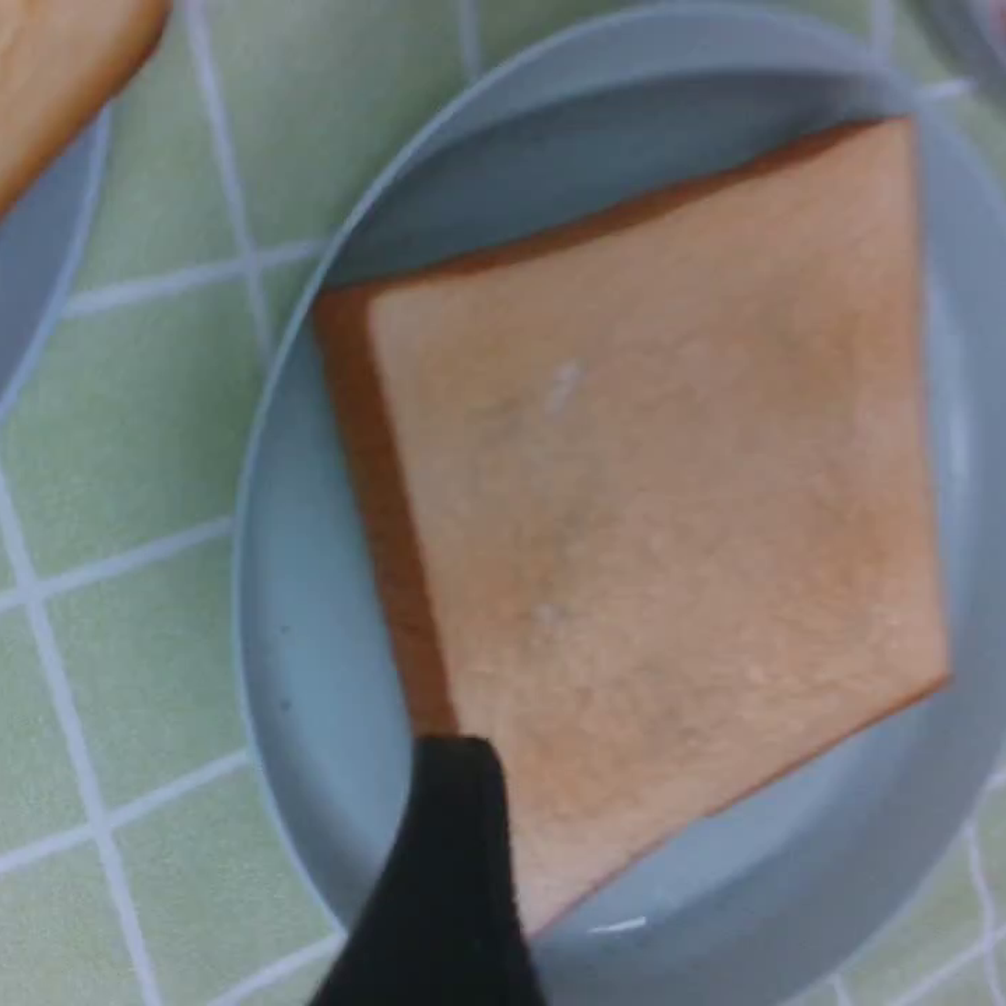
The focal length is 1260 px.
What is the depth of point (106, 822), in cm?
20.8
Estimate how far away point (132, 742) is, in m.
0.209
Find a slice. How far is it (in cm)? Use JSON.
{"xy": [630, 389], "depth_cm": 21.8}
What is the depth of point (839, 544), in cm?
24.7
